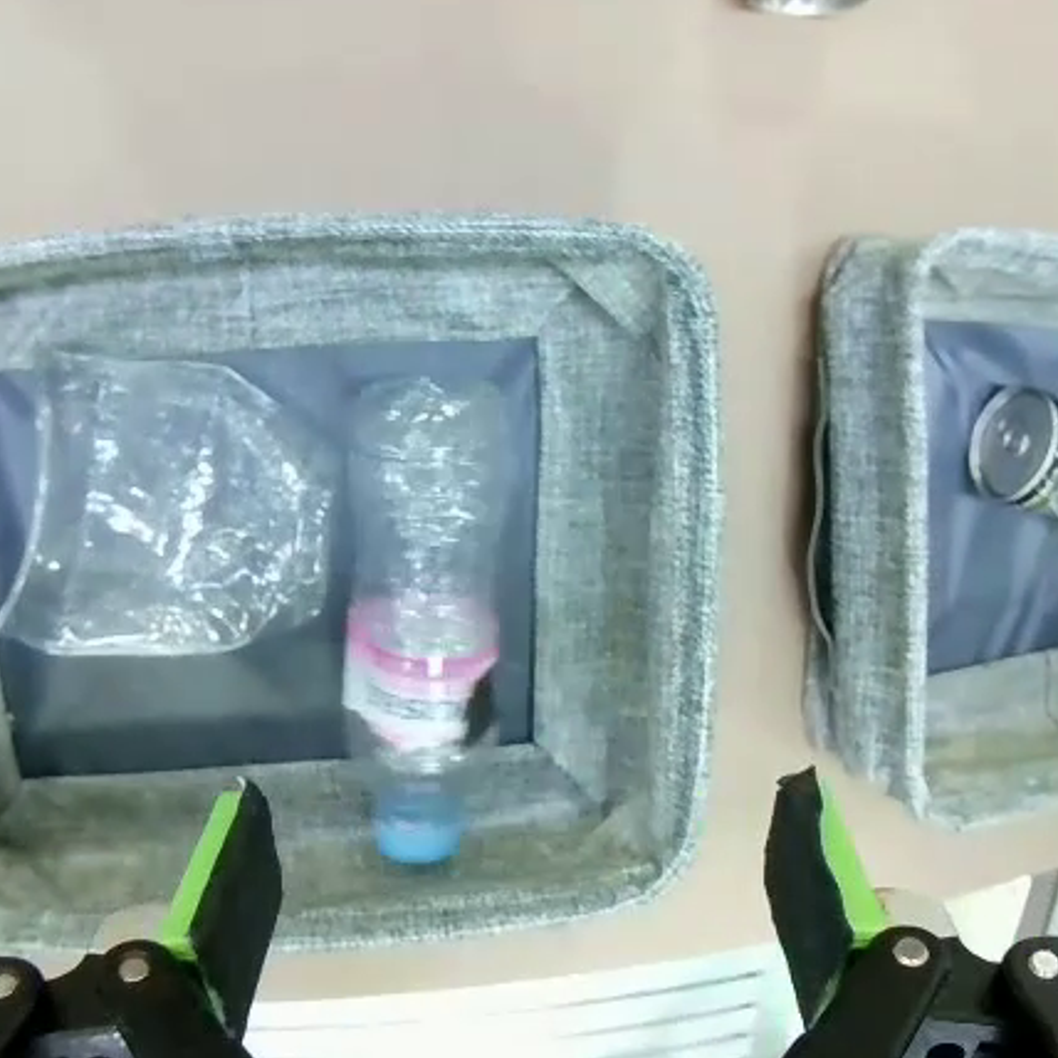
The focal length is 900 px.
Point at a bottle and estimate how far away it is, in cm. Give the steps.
Position in the image: (428, 436)
Opposite edges: (414, 864), (431, 380)
Size in pixels = √((431 − 414)² + (864 − 380)²) = 484 px
Physical size ≈ 17.7 cm
Distance from the camera = focal length × physical size / size in pixels = 900 × 17.7 / 484 = 32.9 cm
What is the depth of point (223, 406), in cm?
30.1
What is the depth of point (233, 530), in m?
0.311
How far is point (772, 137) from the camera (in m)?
0.311
